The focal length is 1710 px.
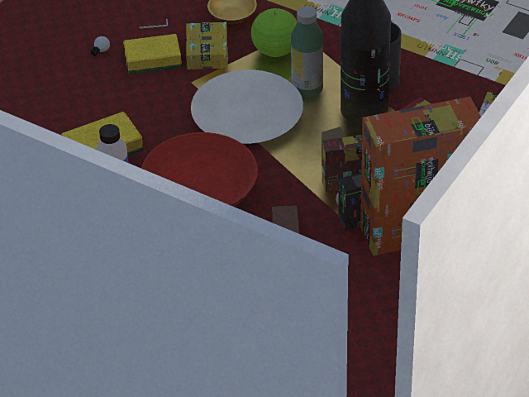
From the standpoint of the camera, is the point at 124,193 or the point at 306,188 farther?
the point at 306,188

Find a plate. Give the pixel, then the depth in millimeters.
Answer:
(247, 106), 2745 millimeters

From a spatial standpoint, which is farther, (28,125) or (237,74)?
(237,74)

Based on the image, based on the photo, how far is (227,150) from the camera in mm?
2628

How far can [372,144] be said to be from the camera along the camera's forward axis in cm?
237.2

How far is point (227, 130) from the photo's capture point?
270.0 centimetres

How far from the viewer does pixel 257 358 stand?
2.00m

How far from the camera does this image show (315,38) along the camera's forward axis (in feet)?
8.82

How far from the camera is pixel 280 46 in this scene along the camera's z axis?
279.5 centimetres

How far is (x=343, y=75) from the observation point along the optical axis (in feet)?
8.76

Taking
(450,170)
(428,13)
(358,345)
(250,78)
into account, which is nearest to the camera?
(450,170)

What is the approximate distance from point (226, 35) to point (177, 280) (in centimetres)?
92.8

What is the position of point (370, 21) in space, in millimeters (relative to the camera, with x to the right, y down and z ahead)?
(160, -266, 2578)

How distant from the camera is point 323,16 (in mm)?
4377

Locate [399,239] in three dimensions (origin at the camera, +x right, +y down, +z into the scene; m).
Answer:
(0.197, 0.060, 2.494)

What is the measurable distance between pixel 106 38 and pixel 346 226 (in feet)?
1.91

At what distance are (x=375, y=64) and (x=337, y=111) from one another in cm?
13.7

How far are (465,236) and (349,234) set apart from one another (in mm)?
695
